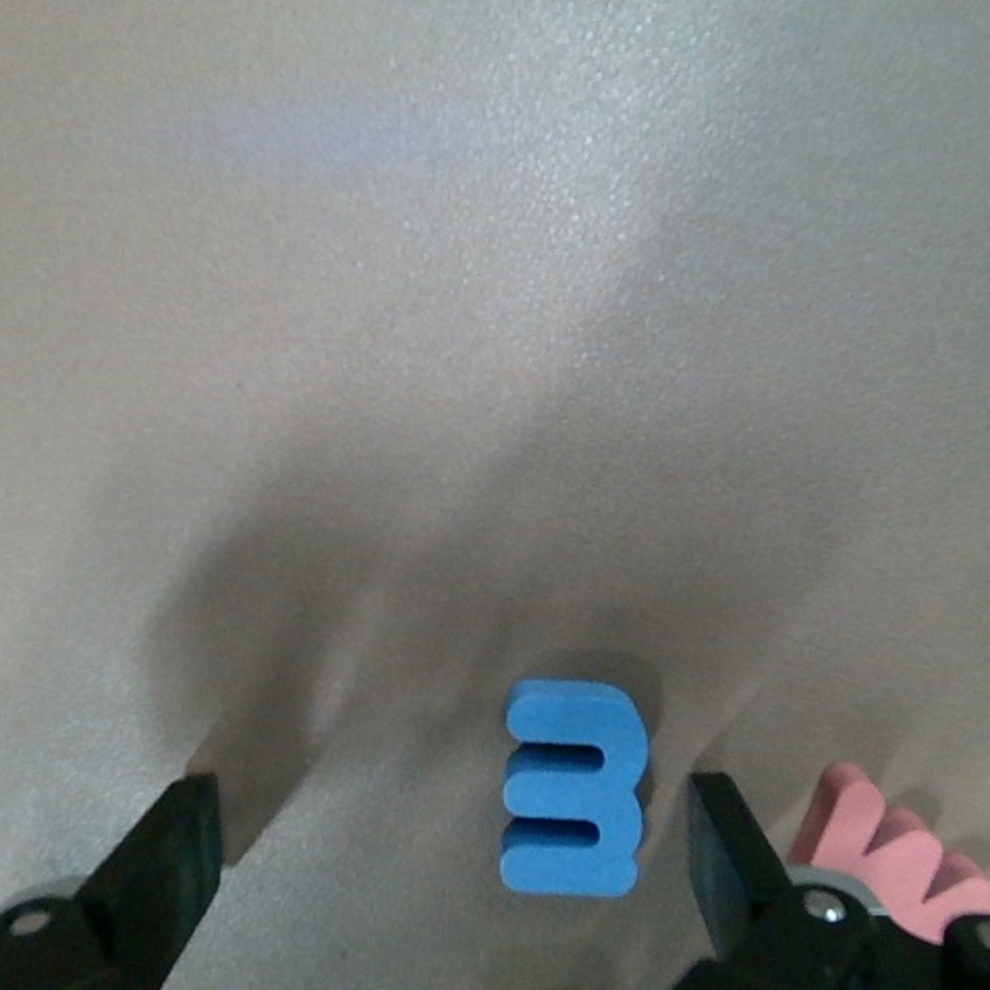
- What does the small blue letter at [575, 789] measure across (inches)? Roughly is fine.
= 1
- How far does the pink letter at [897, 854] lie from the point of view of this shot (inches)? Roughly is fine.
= 5
